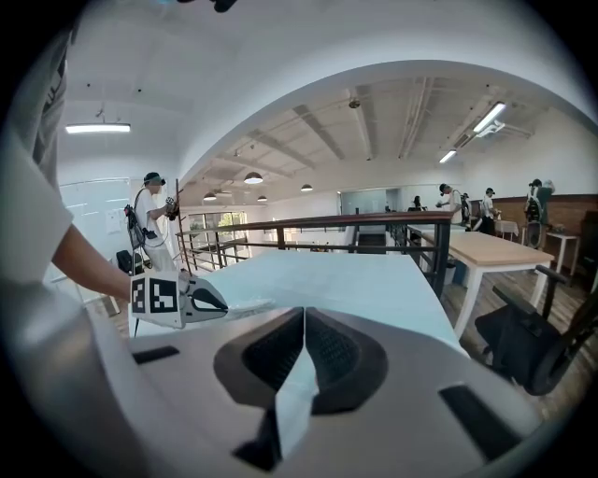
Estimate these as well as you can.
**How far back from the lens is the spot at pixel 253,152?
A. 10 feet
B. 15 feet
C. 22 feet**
B

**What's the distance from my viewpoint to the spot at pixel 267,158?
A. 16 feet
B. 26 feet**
A

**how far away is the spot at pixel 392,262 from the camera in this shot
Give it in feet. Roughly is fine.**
2 feet.

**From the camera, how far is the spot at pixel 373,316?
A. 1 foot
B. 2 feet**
A

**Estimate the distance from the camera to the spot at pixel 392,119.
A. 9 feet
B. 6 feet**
A

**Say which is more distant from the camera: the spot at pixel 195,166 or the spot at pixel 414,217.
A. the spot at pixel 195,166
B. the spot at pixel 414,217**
A

